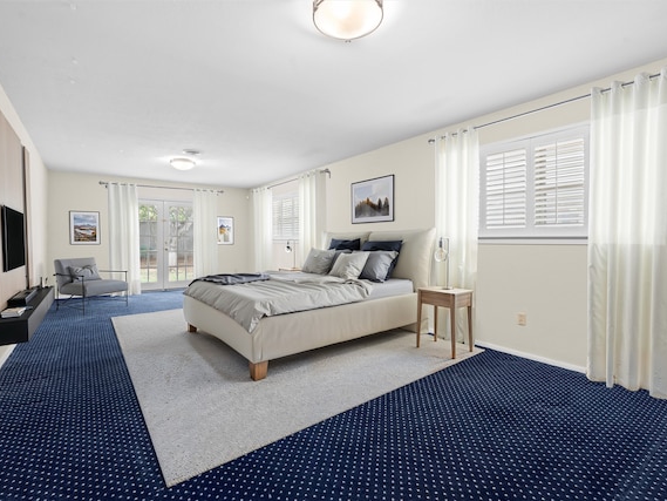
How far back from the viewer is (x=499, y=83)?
9.63 ft

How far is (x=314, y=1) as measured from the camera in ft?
6.13

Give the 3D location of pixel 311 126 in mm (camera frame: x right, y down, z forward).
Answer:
(-260, -1409, 3949)

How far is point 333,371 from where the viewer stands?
292 cm

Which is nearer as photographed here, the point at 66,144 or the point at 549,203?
the point at 549,203

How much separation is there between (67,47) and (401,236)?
353 cm

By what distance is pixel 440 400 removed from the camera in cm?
242

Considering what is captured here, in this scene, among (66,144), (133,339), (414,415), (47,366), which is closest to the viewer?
(414,415)

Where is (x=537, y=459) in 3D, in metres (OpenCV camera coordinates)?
(1.03, 1.05, 1.79)

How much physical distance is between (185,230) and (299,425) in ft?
21.6

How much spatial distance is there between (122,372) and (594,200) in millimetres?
4052

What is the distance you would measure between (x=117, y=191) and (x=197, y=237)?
1.75m

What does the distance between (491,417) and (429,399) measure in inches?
15.6

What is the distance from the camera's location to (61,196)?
20.5 ft

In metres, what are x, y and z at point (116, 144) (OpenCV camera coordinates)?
(-2.91, -1.41, 4.58)

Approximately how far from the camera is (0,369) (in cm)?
276

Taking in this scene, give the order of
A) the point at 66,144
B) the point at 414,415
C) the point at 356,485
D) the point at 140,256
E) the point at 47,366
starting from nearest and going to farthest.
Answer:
the point at 356,485 → the point at 414,415 → the point at 47,366 → the point at 66,144 → the point at 140,256

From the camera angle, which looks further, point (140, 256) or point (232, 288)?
point (140, 256)

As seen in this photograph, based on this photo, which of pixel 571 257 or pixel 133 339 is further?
pixel 133 339

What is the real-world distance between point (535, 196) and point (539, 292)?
2.94 ft

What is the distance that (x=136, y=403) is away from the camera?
2312 millimetres

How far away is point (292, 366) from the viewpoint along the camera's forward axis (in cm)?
301

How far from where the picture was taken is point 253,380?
271cm
